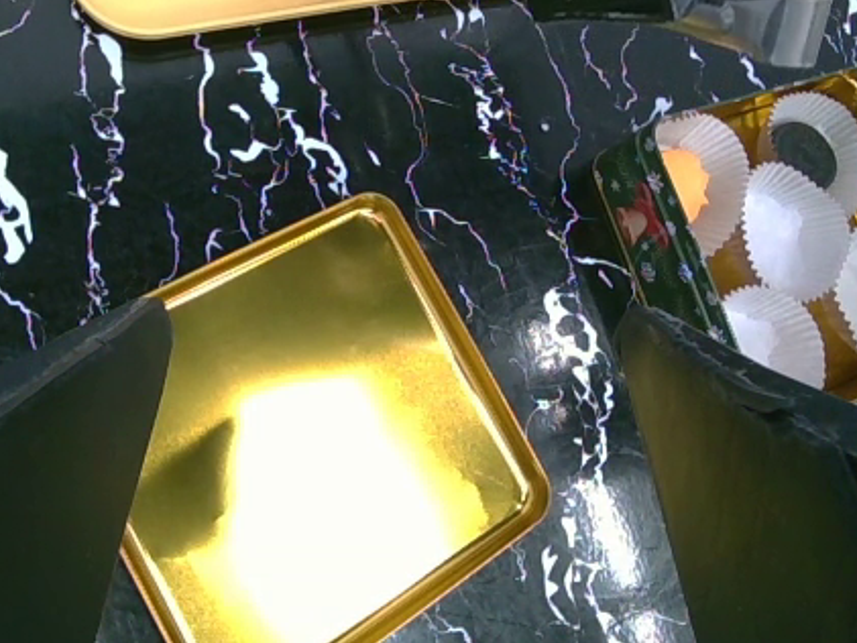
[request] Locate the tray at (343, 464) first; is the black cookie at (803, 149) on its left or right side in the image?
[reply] right
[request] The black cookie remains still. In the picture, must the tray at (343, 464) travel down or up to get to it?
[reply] up
